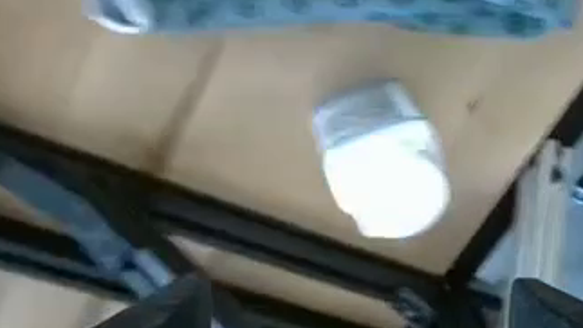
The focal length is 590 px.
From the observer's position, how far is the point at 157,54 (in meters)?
0.285

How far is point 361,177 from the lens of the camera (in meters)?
0.242

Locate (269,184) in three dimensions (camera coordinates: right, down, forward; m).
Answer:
(-0.012, 0.012, 0.324)

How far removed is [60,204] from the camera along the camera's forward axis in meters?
0.273

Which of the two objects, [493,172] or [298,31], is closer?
[298,31]

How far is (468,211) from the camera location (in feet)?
1.136

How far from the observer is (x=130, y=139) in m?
0.302

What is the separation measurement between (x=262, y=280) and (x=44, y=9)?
0.184 metres

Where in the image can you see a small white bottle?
[379,163]

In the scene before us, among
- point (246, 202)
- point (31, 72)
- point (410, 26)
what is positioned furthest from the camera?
point (246, 202)

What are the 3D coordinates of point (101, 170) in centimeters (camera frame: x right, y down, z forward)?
(-9.5, 0.4, 29.9)

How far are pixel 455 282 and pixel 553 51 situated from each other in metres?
0.151

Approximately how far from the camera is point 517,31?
0.780ft

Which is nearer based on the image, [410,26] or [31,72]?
[410,26]

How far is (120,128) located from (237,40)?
0.074m

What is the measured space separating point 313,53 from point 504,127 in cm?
11.6

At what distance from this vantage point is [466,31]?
0.800ft

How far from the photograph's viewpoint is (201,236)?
0.314m
